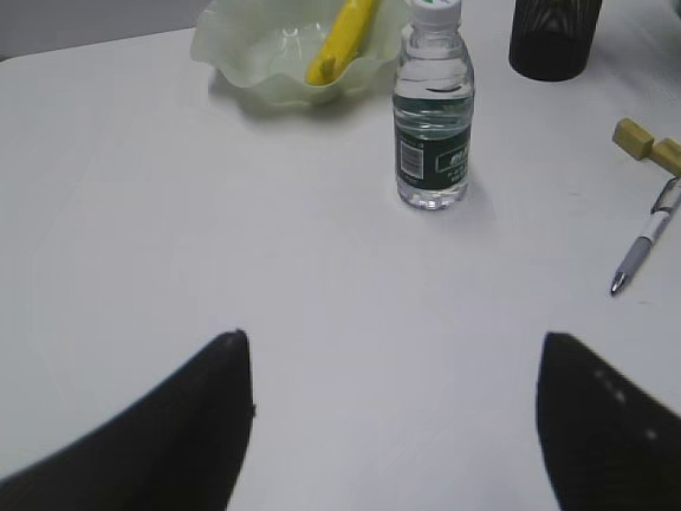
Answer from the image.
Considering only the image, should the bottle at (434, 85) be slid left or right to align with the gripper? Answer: left
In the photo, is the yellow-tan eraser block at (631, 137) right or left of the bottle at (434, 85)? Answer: right
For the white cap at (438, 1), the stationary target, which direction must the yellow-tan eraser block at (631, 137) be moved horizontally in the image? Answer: left
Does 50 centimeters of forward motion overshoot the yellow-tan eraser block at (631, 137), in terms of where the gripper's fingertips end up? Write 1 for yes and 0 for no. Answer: 1
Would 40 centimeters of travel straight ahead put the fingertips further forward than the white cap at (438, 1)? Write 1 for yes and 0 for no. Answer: 1
